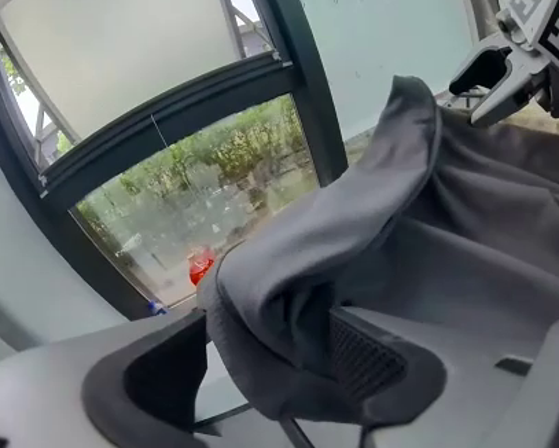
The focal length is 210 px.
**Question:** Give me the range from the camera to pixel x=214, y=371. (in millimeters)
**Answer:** Close to 574 millimeters.

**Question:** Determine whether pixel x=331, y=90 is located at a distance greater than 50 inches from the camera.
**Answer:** No

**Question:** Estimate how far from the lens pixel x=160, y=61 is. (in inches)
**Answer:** Approximately 18.6 inches.

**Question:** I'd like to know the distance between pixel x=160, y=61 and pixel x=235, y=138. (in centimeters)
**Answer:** That's roughly 35.3 centimeters.

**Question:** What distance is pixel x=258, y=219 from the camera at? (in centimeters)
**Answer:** Roughly 82.0 centimeters from the viewpoint.

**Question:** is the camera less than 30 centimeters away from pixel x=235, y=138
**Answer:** No

